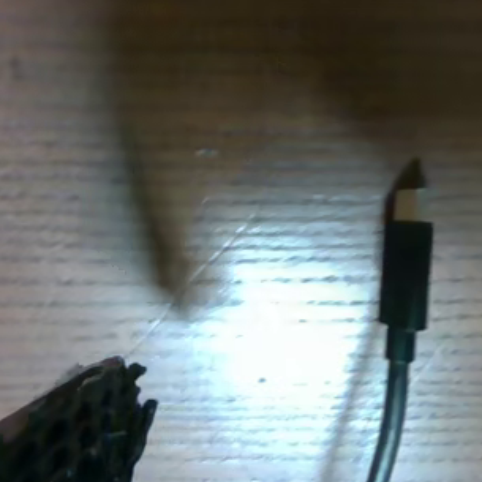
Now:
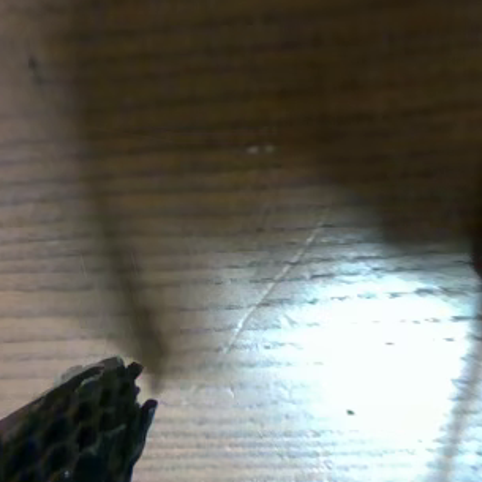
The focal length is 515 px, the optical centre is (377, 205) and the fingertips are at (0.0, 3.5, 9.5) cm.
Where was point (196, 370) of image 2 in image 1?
[129, 338]
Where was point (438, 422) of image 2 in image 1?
[336, 391]
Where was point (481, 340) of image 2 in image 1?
[374, 321]
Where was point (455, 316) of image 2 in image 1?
[354, 300]
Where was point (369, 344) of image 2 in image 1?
[282, 320]
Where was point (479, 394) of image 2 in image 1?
[371, 367]
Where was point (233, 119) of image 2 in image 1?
[187, 125]
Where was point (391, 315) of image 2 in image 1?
[301, 297]
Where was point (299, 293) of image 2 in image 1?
[226, 274]
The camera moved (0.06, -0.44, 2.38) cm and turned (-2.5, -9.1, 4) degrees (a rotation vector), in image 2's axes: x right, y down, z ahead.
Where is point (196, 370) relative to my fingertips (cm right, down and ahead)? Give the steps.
In image 1: (129, 338)
Lens distortion: small
With the camera's turn undone = (129, 338) rotated by (2.5, 9.1, -4) degrees = (233, 320)
Shift in y = 320 − 370 = -50 px
Pixels from centre = 320 − 205 = 115 px
Depth = (focal length × move down − pixels from centre × move ahead) / shift = (515 × (-0.44) − 115 × 2.38) / (-50) = (-226.6 − 273.7) / (-50) = -500.3 / (-50) = 10.0 cm
Right of the camera = (x − centre x) × depth / focal length = (196 − 377) × 10.0 / 515 = -3.5 cm
Down from the camera = (y − centre y) × depth / focal length = (370 − 205) × 10.0 / 515 = 3.2 cm
From the fingertips = (right, down, depth) − fingertips = (-3.5, 3.2, 10.0) − (0.0, 3.5, 9.5) = (-3.5, -0.3, 0.5) cm
Is that point where the fingertips would close? maybe
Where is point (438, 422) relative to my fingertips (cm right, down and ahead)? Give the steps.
In image 1: (336, 391)
Lens distortion: small
With the camera's turn undone = (336, 391) rotated by (2.5, 9.1, -4) degrees = (430, 366)
Shift in y = 366 − 422 = -56 px
Pixels from centre = 366 − 205 = 161 px
Depth = (focal length × move down − pixels from centre × move ahead) / shift = (515 × (-0.44) − 161 × 2.38) / (-56) = (-226.6 − 383.18) / (-56) = -609.78 / (-56) = 10.9 cm
Right of the camera = (x − centre x) × depth / focal length = (438 − 377) × 10.9 / 515 = 1.3 cm
Down from the camera = (y − centre y) × depth / focal length = (422 − 205) × 10.9 / 515 = 4.6 cm
From the fingertips = (right, down, depth) − fingertips = (1.3, 4.6, 10.9) − (0.0, 3.5, 9.5) = (1.3, 1.1, 1.4) cm
Is that point where the fingertips would close? maybe
